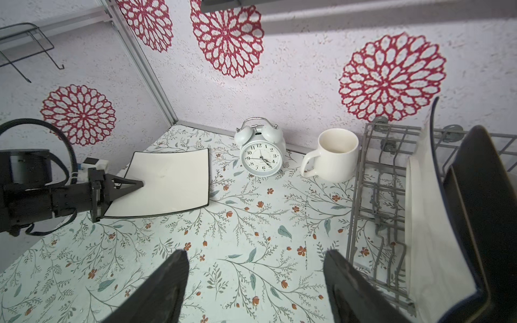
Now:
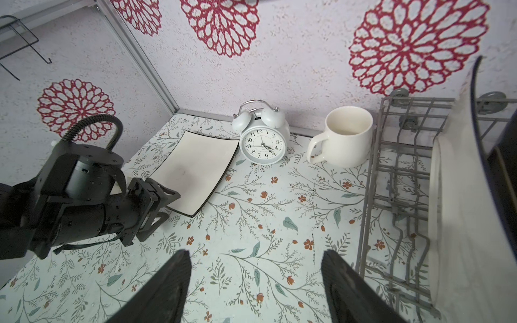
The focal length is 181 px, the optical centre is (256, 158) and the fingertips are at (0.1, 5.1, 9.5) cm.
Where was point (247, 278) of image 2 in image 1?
[244, 282]
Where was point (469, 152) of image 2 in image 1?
[430, 171]
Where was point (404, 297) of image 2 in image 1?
[386, 298]
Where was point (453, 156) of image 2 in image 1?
[420, 175]
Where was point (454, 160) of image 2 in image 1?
[421, 177]
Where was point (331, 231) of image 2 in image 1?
[321, 239]
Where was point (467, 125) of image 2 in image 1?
[428, 149]
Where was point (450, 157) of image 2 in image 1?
[418, 175]
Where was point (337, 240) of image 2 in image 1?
[327, 247]
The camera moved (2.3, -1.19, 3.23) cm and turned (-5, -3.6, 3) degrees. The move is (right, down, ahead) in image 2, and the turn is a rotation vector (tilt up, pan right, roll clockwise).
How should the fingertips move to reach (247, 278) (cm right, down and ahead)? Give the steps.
Match in image 1: (244, 282)
Lens distortion: small
Corrected for the turn = (244, 282) rotated by (5, 3.6, -3) degrees = (261, 260)
Parallax in y = 260 − 278 = -18 px
Pixels from centre = 260 − 158 = 102 px
Depth = (focal length × move down − pixels from centre × move ahead) / parallax = (181 × (-1.19) − 102 × 3.23) / (-18) = (-215.39 − 329.46) / (-18) = -544.85 / (-18) = 30.3 cm
Right of the camera ≈ -1.4 cm
Down from the camera ≈ 18.8 cm
Offset = (right, down, depth) − fingertips = (-1.4, 18.8, 30.3) − (0.1, 5.1, 9.5) = (-1.5, 13.7, 20.8) cm
Between the fingers? no
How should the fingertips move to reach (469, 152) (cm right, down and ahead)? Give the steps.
Match in image 1: (430, 171)
Lens distortion: small
Corrected for the turn = (430, 171) rotated by (5, 3.6, -3) degrees = (453, 145)
Parallax in x = 453 − 469 = -16 px
Pixels from centre = 453 − 256 = 197 px
Depth = (focal length × move right − pixels from centre × move ahead) / parallax = (181 × 2.3 − 197 × 3.23) / (-16) = (416.3 − 636.31) / (-16) = -220.01 / (-16) = 13.8 cm
Right of the camera = (x − centre x) × depth / focal length = (469 − 256) × 13.8 / 181 = 16.2 cm
Down from the camera = (y − centre y) × depth / focal length = (152 − 158) × 13.8 / 181 = -0.5 cm
Offset = (right, down, depth) − fingertips = (16.2, -0.5, 13.8) − (0.1, 5.1, 9.5) = (16.1, -5.6, 4.3) cm
Between the fingers? no
